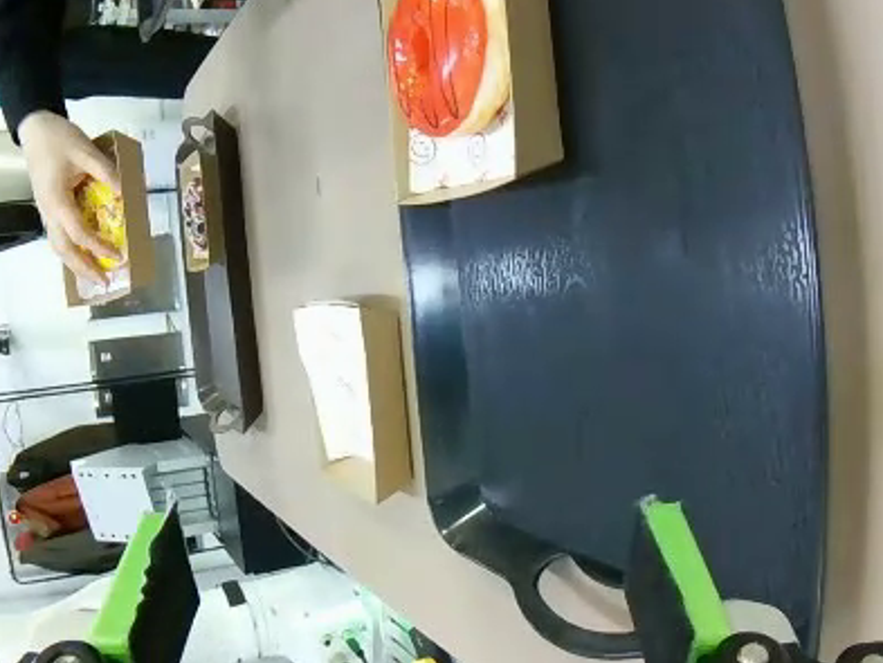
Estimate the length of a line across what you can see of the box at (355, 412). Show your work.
Physical size ≈ 15.1 cm
Edge pixels: (344, 302), (364, 499)
Size in the image = √((364 - 344)² + (499 - 302)²) = 198 px
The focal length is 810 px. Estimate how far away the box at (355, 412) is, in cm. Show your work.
Depth = focal length · physical size / size in the image = 810 · 15.1 / 198 = 61.8 cm
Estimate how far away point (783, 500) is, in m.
0.270
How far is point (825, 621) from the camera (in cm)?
25.6
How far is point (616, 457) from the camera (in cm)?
35.8
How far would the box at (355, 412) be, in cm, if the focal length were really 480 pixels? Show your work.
Depth = focal length · physical size / size in the image = 480 · 15.1 / 198 = 36.6 cm
